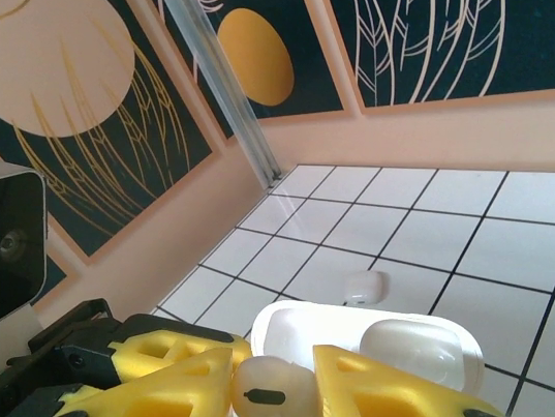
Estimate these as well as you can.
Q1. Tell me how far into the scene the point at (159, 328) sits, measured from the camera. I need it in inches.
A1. Estimated at 5.4 in.

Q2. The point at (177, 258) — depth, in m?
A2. Roughly 0.767 m.

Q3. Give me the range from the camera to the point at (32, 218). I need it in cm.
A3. Estimated at 11.2 cm.

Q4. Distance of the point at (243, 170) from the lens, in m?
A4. The camera is 0.873 m from the point at (243, 170).

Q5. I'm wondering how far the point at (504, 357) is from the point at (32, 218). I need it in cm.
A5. roughly 40.3 cm

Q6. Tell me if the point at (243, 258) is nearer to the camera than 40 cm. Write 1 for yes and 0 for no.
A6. 0

